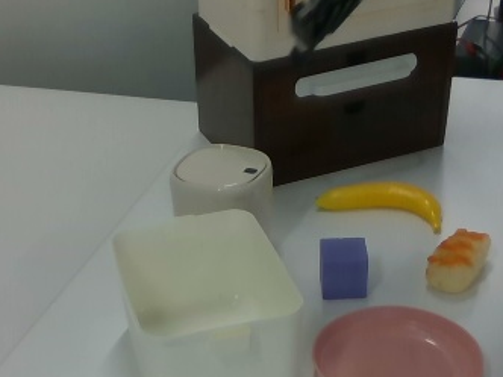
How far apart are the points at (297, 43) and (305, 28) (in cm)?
6.9
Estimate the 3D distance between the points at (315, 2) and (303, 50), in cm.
8.5
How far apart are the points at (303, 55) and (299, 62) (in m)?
0.013
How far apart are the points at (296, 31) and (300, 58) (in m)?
0.048
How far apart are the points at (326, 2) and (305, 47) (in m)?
0.083
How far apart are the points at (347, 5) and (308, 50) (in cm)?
7.6
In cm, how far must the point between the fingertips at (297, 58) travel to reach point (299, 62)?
1.1
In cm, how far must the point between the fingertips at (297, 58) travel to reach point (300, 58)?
1.5
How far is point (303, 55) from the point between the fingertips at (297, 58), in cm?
1.8
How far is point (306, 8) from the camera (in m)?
1.075
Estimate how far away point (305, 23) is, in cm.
107.5
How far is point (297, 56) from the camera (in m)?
1.161
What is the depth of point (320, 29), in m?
1.118
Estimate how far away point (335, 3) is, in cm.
108.7
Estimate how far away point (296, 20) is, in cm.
108.8
